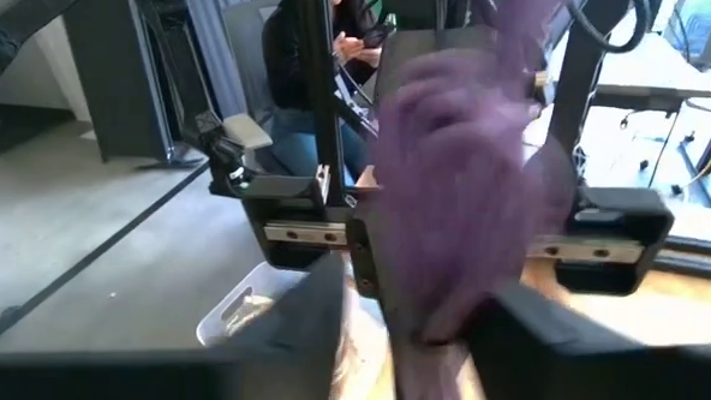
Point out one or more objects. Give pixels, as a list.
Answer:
- cable (455,209)

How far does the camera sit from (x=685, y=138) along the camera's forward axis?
96.43 inches

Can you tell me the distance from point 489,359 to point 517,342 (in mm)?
14

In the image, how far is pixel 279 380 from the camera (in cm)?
4.9

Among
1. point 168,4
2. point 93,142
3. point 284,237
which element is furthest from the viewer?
point 93,142

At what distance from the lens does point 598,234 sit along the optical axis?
165 mm

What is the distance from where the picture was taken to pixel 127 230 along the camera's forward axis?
2.123m

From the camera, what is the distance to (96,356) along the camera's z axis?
3.6 centimetres

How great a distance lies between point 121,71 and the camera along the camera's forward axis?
8.021 ft

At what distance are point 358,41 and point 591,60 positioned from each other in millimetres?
983

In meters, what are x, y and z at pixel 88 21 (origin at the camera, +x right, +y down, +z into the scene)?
(-1.587, -1.063, 2.330)

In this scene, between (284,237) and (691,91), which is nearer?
(284,237)

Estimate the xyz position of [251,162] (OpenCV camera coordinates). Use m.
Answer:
(-0.223, -0.080, 0.845)

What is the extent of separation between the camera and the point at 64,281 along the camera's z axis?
183.4 centimetres

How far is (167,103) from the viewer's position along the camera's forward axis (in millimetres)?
2652

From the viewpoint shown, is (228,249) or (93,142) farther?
(93,142)

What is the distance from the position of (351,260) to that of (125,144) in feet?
9.935

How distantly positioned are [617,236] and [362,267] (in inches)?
4.41
